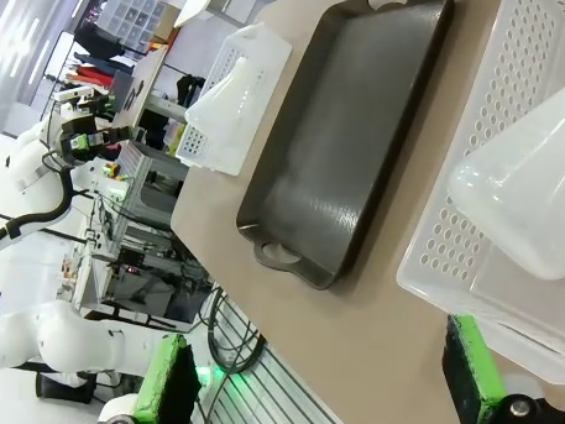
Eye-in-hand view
Which of these is closer to the viewer: point <250, 115> or point <177, 419>? Answer: point <177, 419>
Determine whether point <556, 365> or point <356, 387> is closer to the camera. Answer: point <556, 365>
In this picture, how far from the camera is point <339, 82>? Write numbers in words. Answer: sixty-one centimetres
From this vantage point, how far off is point <339, 281>? Write numbers in words. Answer: forty-nine centimetres
How far apart, point to point, are point <556, 365> and point <480, 189>? Write numbers in words. Answer: eleven centimetres
What's the depth to point <480, 189>? Write numbers in words. Answer: twenty-three centimetres
How far is point <339, 281> located from point <177, 419>? Write numbers in words. Answer: thirty-eight centimetres
